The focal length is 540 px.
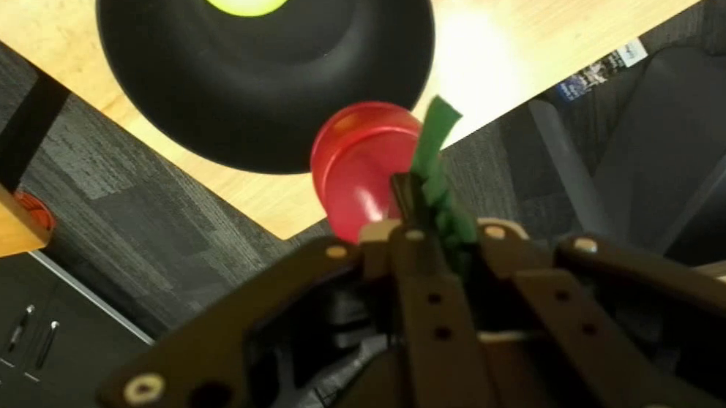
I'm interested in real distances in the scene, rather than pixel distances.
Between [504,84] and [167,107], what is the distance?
0.21m

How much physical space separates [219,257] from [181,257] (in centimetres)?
11.4

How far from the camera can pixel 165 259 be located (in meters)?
1.56

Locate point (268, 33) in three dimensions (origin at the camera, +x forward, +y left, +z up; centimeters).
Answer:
(32.7, 5.8, 10.5)

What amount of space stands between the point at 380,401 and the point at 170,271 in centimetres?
163.4

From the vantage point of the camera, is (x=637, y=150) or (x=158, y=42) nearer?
(x=158, y=42)

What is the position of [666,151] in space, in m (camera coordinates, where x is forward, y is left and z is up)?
(0.997, -0.553, 0.096)

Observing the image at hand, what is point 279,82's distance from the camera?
1.123ft

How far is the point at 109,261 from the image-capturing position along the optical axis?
156.5cm

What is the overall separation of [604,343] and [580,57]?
1.008ft

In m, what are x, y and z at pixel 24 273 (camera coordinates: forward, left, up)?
(1.442, 0.923, -0.189)

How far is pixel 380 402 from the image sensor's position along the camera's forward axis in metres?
0.08

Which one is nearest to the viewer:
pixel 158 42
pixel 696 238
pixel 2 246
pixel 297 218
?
pixel 158 42

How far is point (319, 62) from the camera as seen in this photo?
339mm

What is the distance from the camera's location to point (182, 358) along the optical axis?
0.08 meters

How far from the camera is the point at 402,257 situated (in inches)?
4.44

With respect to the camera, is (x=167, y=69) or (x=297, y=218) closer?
(x=167, y=69)

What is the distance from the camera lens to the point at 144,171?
1342mm

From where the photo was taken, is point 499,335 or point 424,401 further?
point 499,335

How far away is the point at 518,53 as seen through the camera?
0.34m

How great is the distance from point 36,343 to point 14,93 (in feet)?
2.21

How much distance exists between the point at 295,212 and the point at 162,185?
1.04 m

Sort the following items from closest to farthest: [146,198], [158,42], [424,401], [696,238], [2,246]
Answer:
[424,401] < [158,42] < [2,246] < [696,238] < [146,198]
